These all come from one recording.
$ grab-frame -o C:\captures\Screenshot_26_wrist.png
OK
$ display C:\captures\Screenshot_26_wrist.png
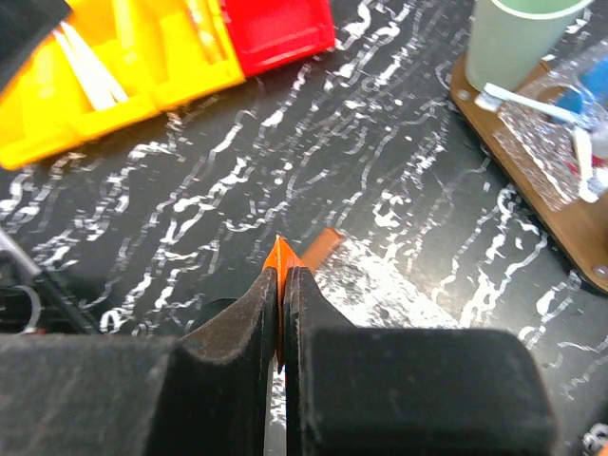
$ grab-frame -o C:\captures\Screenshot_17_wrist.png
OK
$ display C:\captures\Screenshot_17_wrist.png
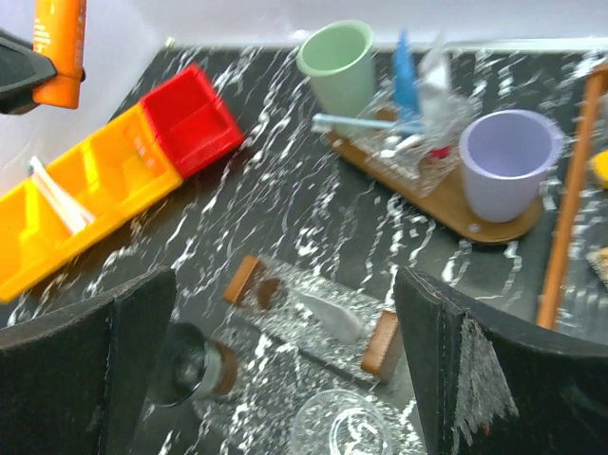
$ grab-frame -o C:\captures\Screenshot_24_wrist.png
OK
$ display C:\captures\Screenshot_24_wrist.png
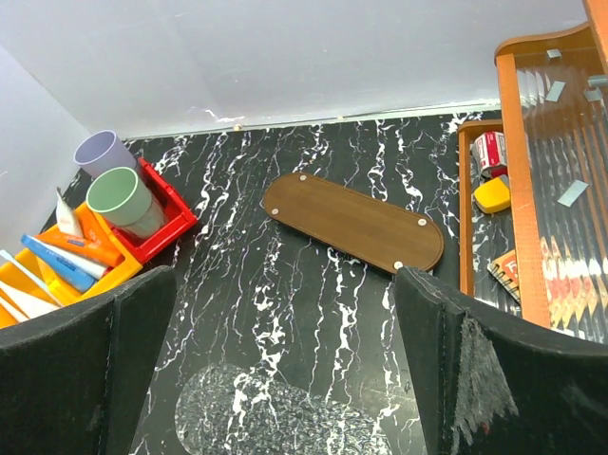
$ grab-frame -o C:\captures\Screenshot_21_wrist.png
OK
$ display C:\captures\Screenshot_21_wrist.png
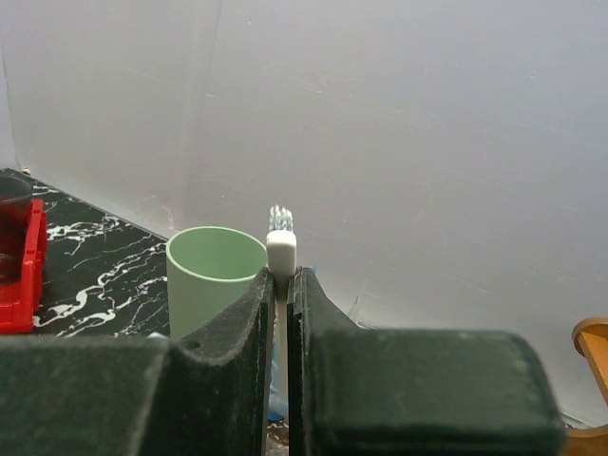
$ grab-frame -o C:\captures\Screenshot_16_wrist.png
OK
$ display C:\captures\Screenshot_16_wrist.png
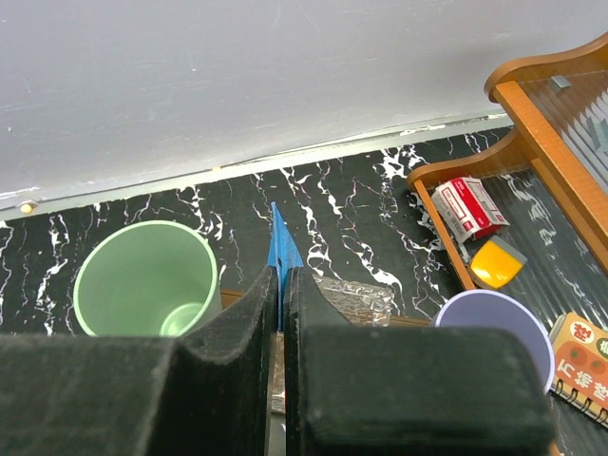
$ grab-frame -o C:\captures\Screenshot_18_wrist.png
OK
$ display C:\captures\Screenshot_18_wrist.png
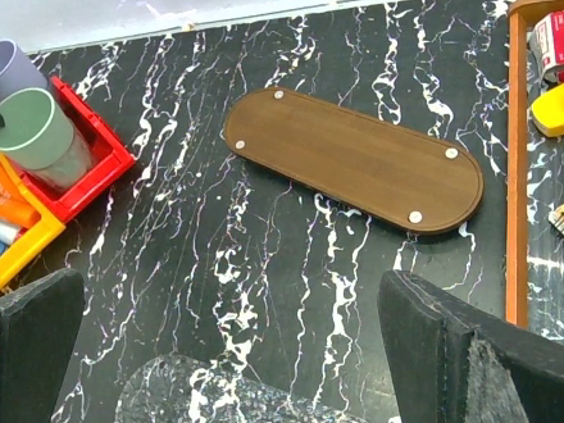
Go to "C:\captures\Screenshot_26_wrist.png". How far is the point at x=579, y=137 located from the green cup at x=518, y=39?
~94 mm
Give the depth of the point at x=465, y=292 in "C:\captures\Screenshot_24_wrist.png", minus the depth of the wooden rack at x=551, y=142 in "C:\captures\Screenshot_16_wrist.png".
157 mm
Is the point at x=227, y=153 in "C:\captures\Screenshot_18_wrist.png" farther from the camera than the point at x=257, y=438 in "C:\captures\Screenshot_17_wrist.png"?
yes
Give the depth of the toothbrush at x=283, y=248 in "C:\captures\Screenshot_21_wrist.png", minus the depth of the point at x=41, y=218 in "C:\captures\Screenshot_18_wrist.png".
-490 mm
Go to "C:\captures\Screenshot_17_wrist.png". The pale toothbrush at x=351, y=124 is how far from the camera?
~414 mm
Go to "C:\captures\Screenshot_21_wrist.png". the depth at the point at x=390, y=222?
~499 mm
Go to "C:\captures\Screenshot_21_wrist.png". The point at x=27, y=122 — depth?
~681 mm
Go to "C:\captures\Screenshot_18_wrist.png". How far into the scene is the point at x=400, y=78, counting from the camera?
~592 mm
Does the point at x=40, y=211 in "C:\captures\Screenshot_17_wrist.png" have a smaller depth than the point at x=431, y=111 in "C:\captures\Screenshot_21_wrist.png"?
no
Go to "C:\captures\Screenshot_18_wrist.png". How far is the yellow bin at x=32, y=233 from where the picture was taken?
~610 mm
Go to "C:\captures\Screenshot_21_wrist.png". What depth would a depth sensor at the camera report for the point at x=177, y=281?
~292 mm
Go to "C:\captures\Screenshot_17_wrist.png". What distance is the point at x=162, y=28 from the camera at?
~859 mm
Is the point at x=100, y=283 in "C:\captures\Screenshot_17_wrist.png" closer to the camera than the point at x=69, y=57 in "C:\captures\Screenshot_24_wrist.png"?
yes
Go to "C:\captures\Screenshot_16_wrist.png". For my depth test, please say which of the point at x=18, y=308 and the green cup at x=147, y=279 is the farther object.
the point at x=18, y=308
